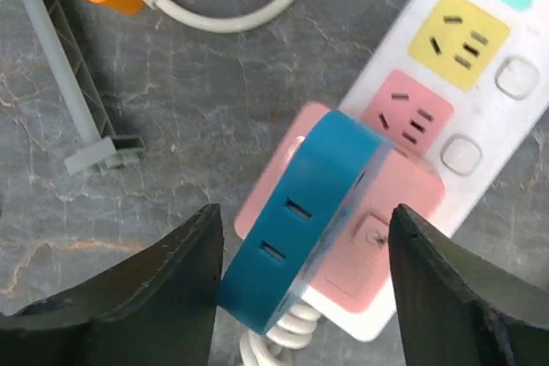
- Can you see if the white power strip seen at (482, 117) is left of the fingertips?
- No.
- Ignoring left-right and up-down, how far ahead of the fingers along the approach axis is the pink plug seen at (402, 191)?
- Approx. 30 mm.
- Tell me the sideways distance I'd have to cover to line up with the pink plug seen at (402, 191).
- 37 mm right.
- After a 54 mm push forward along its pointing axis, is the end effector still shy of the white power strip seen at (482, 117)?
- Yes.
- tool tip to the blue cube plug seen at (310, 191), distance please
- Approx. 24 mm.
